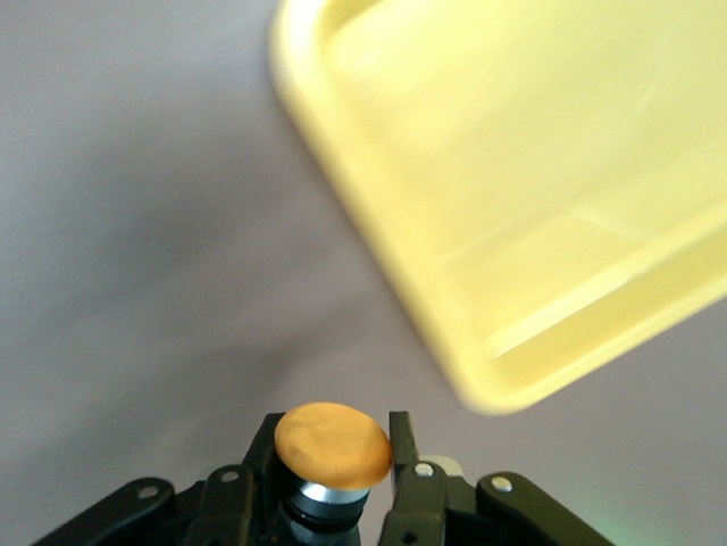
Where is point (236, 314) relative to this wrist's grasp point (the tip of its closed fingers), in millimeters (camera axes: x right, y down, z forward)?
(-60, -38, 76)

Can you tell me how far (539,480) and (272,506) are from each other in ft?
0.975

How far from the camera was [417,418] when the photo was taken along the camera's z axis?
29.8 cm

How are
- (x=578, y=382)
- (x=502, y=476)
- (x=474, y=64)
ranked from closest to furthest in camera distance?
(x=502, y=476) < (x=474, y=64) < (x=578, y=382)

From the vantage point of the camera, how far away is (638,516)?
16.08 inches

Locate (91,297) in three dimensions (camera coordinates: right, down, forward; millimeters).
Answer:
(-138, 11, 220)

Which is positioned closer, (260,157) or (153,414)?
(260,157)

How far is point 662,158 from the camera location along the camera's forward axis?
0.254 metres

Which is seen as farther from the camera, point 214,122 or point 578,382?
point 578,382

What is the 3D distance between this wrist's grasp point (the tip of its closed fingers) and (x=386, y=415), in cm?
13.5

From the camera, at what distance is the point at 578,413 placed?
1.084 ft

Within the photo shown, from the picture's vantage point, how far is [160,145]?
0.647ft

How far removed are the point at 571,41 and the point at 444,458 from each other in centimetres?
20.5

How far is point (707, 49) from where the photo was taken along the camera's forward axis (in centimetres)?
23.2

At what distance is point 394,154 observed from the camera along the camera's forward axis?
0.726ft

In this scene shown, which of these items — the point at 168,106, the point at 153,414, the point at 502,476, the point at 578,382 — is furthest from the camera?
the point at 578,382

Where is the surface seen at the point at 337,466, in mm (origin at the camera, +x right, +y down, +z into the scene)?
(-8, 53, 120)

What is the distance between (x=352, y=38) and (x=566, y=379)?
0.231 m

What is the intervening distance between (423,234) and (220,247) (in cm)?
10.7

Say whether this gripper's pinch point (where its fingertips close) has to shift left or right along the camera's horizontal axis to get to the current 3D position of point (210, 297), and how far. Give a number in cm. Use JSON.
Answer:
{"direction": "left", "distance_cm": 7.2}

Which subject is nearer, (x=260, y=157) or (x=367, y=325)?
(x=260, y=157)

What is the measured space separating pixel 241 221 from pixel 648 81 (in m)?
0.226

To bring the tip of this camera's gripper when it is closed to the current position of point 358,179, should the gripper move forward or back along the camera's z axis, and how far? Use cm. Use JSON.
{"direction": "forward", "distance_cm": 3.7}

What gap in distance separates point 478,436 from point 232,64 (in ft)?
0.925

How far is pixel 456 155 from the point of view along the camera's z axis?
0.229 metres

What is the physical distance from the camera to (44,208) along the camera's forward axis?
19.8cm

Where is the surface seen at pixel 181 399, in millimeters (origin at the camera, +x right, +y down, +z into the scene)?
(-108, 73, 255)
